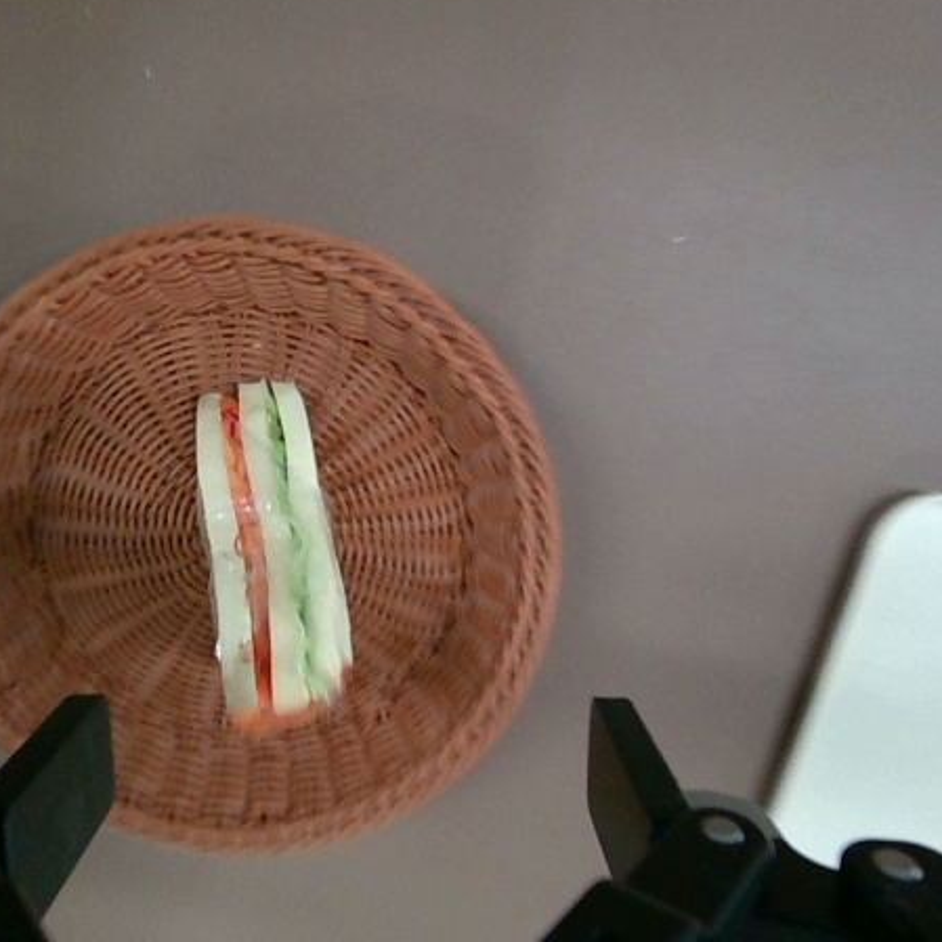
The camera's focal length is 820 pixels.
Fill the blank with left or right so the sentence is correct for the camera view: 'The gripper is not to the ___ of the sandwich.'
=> left
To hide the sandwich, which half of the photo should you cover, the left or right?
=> left
